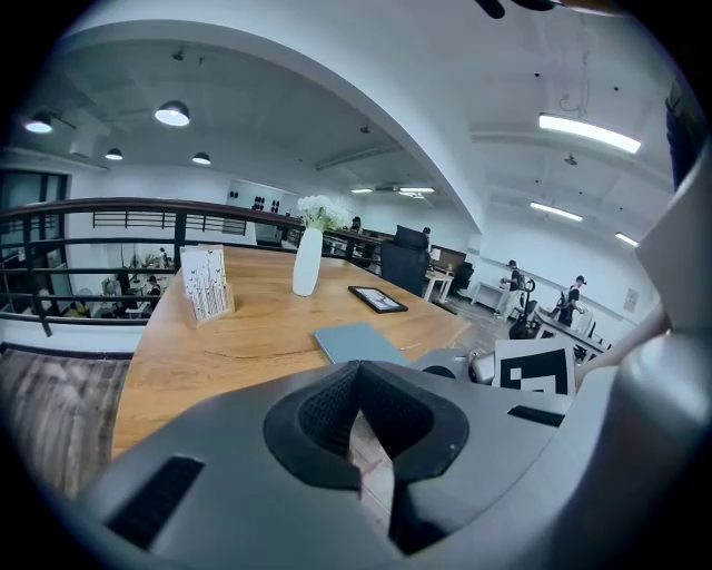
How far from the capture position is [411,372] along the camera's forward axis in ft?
0.282

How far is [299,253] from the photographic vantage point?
0.474 m

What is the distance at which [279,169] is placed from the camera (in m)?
4.723

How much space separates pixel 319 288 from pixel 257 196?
632.8cm

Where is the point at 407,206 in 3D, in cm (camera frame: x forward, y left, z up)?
(567.4, -185.8, 272.1)

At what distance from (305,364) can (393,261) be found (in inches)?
45.69

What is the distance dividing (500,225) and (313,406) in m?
6.135

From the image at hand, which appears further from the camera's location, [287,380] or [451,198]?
[451,198]

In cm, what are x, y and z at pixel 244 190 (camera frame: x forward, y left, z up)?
(469.0, 381.4, 307.8)

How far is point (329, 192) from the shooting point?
6141 millimetres

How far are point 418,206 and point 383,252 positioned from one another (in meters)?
5.231

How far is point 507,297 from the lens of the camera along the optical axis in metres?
3.847

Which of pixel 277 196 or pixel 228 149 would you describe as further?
pixel 277 196

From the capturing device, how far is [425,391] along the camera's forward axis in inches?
2.48

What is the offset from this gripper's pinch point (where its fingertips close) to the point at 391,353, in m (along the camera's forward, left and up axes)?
(0.223, -0.064, -0.098)

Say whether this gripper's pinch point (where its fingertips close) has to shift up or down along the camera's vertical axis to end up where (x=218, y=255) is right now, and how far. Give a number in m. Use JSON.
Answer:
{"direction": "up", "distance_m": 0.106}

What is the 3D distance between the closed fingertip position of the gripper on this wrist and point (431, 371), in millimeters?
117

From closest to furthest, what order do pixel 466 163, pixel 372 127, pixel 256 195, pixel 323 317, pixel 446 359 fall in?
1. pixel 446 359
2. pixel 323 317
3. pixel 466 163
4. pixel 372 127
5. pixel 256 195

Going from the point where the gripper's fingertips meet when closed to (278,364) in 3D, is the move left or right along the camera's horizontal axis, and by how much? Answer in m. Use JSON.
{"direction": "left", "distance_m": 0.132}

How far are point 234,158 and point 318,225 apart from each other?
5929mm

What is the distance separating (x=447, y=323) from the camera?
60.6cm

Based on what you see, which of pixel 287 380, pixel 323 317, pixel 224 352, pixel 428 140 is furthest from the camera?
pixel 428 140

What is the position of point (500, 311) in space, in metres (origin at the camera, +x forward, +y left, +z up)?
(4.012, -4.202, -0.876)

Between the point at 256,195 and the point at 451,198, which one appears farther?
the point at 256,195

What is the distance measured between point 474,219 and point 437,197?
2097 mm

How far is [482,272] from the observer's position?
14.696 feet

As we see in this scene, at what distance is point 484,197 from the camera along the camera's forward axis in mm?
3625
